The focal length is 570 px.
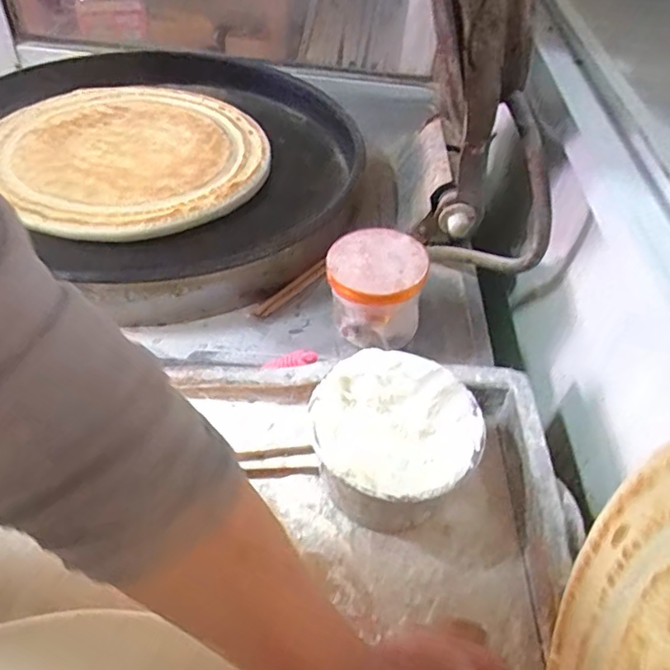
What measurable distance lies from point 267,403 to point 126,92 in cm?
60.5

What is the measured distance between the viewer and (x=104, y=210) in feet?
2.21

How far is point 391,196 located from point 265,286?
26.5 centimetres

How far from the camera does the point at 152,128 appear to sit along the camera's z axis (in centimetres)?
80.5

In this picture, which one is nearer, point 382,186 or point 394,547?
point 394,547

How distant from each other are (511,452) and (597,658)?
0.20m

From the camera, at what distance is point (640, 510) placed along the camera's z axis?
284 millimetres

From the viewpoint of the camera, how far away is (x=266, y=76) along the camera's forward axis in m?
0.86

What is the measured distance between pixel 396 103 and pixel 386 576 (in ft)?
2.58

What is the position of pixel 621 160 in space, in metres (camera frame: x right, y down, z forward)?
(0.211, -0.129, 0.418)

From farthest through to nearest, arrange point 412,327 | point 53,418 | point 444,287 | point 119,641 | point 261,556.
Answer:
point 444,287
point 412,327
point 119,641
point 261,556
point 53,418

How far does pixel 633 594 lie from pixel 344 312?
0.34 metres

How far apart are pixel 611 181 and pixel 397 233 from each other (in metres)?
0.20

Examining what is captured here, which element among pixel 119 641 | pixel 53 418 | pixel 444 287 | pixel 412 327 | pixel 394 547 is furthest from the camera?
pixel 444 287

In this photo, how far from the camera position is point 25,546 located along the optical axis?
431 millimetres

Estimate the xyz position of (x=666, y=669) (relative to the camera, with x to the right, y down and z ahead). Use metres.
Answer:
(0.148, 0.149, 0.253)

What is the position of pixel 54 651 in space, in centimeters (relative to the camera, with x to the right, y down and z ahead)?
(-18.5, 20.9, 37.4)

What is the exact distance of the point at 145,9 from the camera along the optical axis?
2279 millimetres

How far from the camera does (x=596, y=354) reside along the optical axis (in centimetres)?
48.1

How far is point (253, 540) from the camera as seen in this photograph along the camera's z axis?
314 millimetres

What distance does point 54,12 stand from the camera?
3.145 ft

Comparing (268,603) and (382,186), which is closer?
(268,603)

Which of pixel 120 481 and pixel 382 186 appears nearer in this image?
pixel 120 481
